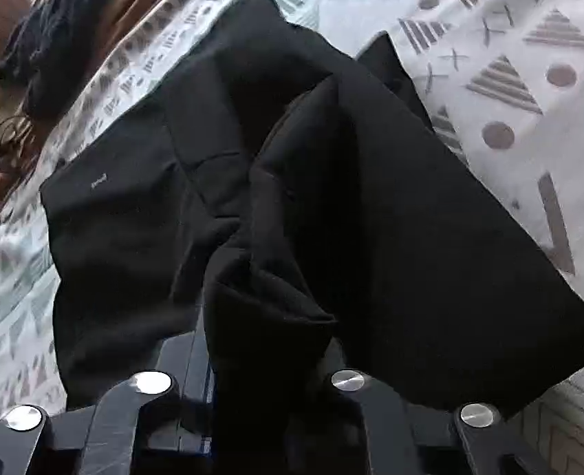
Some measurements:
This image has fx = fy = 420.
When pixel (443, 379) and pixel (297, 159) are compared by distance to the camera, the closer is pixel (443, 379).
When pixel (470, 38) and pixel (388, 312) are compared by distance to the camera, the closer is pixel (388, 312).
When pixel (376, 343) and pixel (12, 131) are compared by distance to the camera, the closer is pixel (376, 343).
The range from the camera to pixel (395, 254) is 140 mm.
